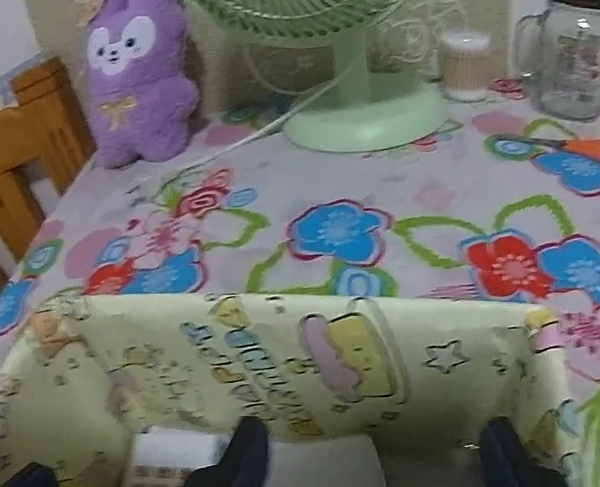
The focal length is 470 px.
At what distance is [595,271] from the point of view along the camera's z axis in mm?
253

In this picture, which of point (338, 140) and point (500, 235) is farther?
point (338, 140)

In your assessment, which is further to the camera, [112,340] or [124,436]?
[124,436]

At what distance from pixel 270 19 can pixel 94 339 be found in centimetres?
27.1

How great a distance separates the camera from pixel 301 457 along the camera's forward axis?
0.605 feet

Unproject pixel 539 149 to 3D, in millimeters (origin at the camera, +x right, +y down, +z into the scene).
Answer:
(213, -92, 378)

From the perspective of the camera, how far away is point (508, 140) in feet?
1.305

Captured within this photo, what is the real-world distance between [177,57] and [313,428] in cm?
42.9

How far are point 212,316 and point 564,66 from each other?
429 mm

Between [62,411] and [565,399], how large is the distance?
0.186 metres

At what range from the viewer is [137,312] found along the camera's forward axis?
0.163 m

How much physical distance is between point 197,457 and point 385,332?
0.350 ft

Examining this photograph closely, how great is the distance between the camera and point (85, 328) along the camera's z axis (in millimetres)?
175

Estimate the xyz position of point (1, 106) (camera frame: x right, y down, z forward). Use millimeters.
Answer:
(-440, -212, 557)

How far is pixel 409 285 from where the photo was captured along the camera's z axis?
0.892 feet

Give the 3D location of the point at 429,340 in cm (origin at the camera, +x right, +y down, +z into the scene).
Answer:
(4.0, 3.0, 13.7)

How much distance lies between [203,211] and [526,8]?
45.0 cm

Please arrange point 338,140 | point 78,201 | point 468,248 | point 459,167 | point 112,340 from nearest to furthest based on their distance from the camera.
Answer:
point 112,340
point 468,248
point 459,167
point 338,140
point 78,201

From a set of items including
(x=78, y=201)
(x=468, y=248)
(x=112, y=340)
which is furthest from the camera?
(x=78, y=201)

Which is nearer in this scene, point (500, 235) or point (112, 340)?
point (112, 340)

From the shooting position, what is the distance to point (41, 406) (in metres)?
0.159

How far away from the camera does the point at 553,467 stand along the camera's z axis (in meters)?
0.090

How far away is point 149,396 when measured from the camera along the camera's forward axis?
7.63 inches
